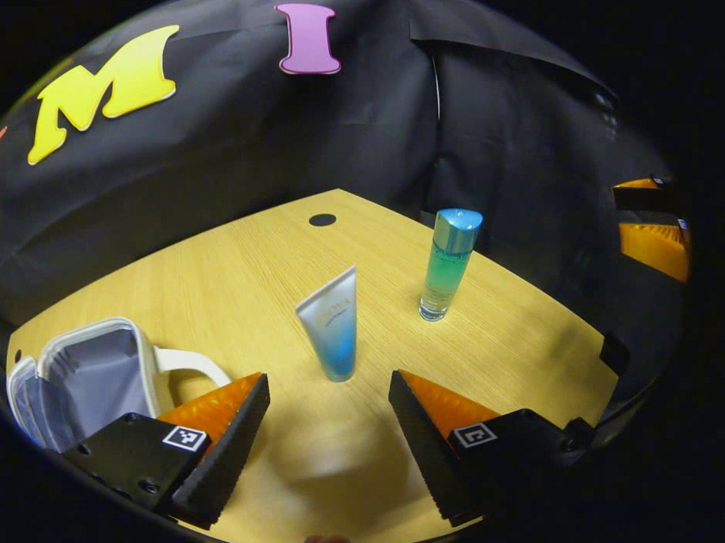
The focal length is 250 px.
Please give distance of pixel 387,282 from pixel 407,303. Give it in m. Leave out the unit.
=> 0.047
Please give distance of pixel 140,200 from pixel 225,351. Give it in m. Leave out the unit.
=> 0.389
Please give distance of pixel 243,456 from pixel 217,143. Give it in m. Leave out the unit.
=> 0.534
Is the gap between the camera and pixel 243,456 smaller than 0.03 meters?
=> nope
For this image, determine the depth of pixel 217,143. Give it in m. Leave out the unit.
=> 0.364
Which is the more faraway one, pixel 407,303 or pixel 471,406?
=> pixel 407,303
